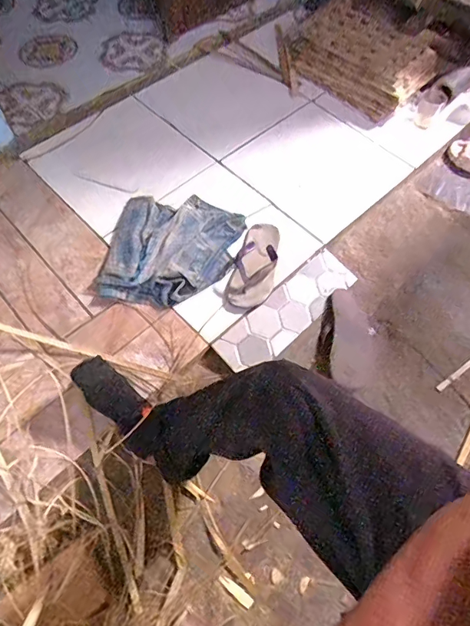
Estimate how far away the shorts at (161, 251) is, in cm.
106.8
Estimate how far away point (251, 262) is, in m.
1.040
